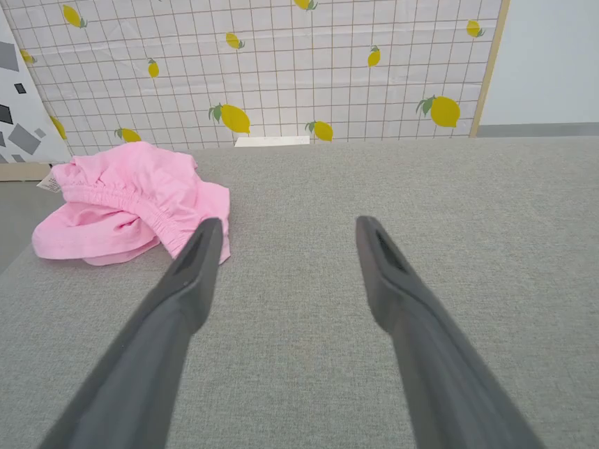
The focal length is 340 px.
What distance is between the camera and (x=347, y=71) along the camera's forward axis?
886 mm

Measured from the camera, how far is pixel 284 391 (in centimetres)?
22.6

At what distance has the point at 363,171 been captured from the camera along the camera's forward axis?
414 millimetres

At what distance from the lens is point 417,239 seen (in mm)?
315

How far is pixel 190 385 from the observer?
23.1 centimetres

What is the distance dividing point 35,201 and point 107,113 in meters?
0.424

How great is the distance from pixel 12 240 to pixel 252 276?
3.400ft

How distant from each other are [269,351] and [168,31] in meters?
0.885

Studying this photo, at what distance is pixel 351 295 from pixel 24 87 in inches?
46.09

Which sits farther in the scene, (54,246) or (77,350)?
(54,246)

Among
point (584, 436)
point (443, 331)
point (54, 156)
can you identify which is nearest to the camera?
point (443, 331)

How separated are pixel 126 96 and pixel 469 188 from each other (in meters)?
0.948

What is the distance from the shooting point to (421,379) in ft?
0.218

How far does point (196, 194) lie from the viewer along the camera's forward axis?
1.106 feet

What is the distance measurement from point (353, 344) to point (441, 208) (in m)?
0.177

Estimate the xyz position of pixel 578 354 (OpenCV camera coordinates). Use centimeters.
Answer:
(18.3, 8.5, 23.4)

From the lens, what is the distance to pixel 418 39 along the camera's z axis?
0.833 metres

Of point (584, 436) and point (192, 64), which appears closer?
point (584, 436)

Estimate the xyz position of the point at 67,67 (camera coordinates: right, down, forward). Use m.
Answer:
(-0.657, -0.444, 0.885)

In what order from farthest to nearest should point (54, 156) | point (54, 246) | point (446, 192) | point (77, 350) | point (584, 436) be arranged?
point (54, 156) → point (446, 192) → point (54, 246) → point (77, 350) → point (584, 436)

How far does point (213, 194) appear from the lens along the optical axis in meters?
0.339

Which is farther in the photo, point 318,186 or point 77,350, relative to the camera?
point 318,186

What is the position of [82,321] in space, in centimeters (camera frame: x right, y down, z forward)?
(-17.9, 8.0, 27.2)
